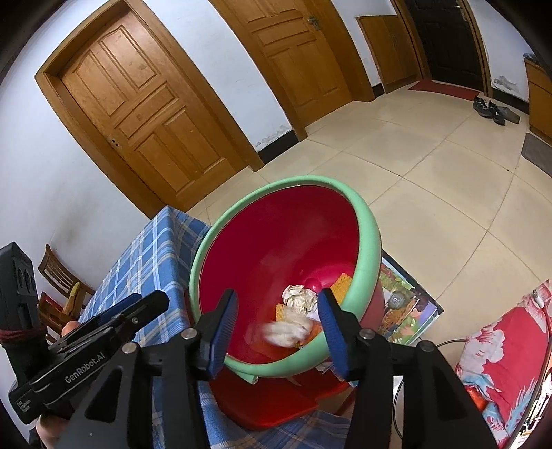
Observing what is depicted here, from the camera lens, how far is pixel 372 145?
3.744ft

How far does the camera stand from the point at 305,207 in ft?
0.981

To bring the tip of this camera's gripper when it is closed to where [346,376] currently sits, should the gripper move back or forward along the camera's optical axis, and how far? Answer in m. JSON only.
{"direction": "back", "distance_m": 0.067}

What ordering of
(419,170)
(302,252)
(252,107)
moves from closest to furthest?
(302,252) → (419,170) → (252,107)

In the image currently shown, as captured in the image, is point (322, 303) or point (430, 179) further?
point (430, 179)

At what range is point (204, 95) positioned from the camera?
44.44 inches

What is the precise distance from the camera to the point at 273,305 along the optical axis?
403 millimetres

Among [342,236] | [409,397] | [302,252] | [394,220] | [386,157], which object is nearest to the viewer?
[409,397]

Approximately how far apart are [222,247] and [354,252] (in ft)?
0.709

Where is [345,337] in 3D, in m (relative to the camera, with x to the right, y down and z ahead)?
(0.028, 0.039, 0.076)

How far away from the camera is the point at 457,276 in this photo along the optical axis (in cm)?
51.0

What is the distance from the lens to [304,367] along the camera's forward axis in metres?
0.145

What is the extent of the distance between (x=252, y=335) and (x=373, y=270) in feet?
0.811

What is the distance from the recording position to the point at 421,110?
1.147 meters

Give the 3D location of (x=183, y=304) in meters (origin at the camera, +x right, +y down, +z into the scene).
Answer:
(-0.108, 0.075, 0.223)

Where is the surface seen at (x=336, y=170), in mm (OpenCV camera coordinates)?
(348, -406, 1151)

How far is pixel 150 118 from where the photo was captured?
4.010 ft

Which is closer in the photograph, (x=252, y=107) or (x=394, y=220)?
(x=394, y=220)

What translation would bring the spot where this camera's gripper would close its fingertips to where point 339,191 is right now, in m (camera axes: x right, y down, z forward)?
(0.064, -0.087, 0.080)

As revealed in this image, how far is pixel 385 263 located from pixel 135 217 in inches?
66.22

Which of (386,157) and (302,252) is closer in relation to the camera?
(302,252)

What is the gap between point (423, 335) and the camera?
0.472m

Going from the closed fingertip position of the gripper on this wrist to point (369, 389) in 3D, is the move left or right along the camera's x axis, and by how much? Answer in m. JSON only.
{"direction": "right", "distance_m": 0.027}

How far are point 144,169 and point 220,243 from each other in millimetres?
1605

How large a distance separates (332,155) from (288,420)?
136.7 cm

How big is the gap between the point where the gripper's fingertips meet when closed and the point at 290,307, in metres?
0.284

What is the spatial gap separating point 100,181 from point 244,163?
3.989 ft
